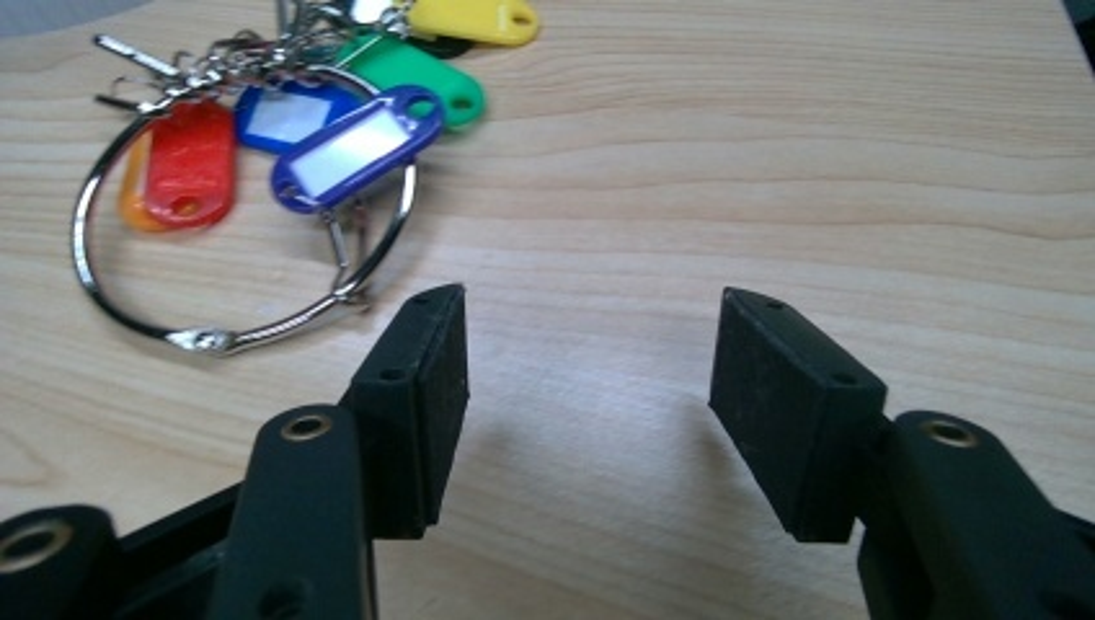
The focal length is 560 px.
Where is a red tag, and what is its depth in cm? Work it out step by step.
Position in the image: (192, 158)
Endpoints: (148, 164), (233, 164)
Size in pixels = 233 - 148 = 85 px
Actual size ≈ 2.2 cm
Depth = focal length × actual size / size in pixels = 560 × 2.2 / 85 = 14.5 cm
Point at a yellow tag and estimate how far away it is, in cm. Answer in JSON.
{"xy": [507, 27], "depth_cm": 18.3}
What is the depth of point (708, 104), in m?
0.165
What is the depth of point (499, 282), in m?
0.136
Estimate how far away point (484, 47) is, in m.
0.185
